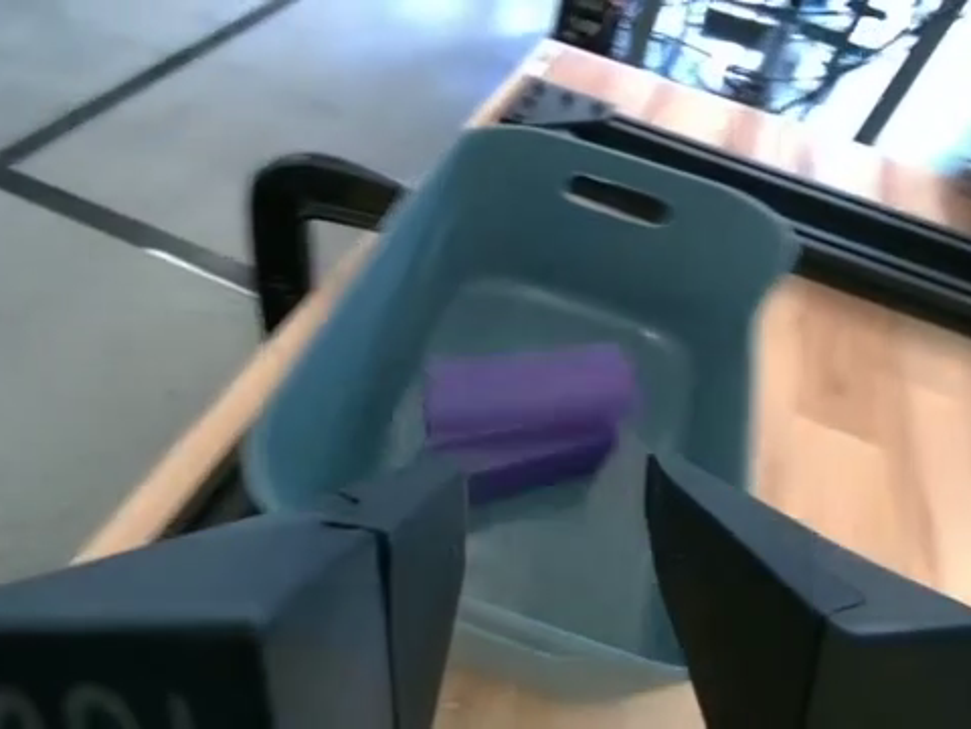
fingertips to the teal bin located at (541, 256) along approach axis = 0.204 m
